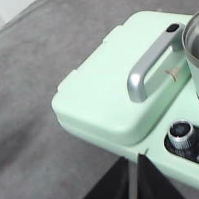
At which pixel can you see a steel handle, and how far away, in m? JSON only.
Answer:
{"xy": [149, 64], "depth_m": 0.488}

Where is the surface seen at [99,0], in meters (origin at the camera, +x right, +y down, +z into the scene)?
(-0.001, -0.252, 0.942)

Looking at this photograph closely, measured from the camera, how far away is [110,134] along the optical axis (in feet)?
1.63

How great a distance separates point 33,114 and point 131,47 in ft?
0.78

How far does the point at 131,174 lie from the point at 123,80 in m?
0.13

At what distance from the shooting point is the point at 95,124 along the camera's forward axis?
507mm

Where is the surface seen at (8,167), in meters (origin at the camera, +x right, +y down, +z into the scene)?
(-0.147, 0.111, 0.634)

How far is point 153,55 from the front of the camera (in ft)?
1.62

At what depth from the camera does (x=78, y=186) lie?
0.55 metres

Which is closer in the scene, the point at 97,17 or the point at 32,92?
the point at 32,92

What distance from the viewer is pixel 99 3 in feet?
3.07

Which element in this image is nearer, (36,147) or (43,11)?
(36,147)

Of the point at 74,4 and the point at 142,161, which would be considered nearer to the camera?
the point at 142,161

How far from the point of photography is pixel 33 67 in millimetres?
827

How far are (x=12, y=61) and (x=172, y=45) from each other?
468 millimetres

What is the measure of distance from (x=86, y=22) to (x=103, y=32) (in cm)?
7.7

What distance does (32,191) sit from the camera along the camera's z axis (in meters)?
0.58

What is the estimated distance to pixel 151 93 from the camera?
0.49m
